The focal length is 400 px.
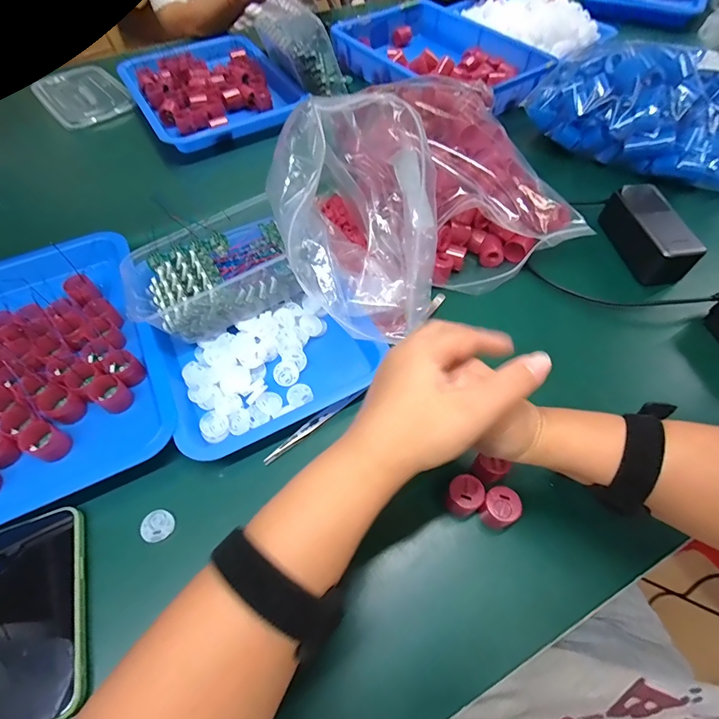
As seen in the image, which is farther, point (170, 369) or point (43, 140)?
point (43, 140)

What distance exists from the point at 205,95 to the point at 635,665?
0.990 meters

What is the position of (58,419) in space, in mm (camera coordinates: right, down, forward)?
(-298, 60, 393)

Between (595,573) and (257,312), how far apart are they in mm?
399

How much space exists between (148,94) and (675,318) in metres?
0.916

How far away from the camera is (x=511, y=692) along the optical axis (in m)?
0.346

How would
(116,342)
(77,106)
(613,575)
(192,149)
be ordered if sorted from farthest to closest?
(77,106) > (192,149) > (116,342) > (613,575)

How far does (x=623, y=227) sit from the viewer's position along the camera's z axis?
1.682ft

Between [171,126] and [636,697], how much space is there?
922 mm

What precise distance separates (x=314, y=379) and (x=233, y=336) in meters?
0.101

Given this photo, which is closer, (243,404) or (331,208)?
(243,404)

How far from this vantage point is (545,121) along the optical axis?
603 millimetres

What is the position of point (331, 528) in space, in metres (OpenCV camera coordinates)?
(-0.014, 0.083, 0.195)

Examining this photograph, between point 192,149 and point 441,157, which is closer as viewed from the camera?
point 441,157

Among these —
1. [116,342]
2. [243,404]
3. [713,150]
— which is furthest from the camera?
[713,150]

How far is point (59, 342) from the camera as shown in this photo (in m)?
0.428

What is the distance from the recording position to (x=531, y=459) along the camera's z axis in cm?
27.0

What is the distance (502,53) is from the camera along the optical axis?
771 millimetres

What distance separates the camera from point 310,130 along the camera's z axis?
33.7 cm

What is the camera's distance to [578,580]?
0.323m

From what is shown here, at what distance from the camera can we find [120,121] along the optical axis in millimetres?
749

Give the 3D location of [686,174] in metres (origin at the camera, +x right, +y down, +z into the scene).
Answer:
(0.475, -0.269, 0.575)

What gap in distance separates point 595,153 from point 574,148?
33mm
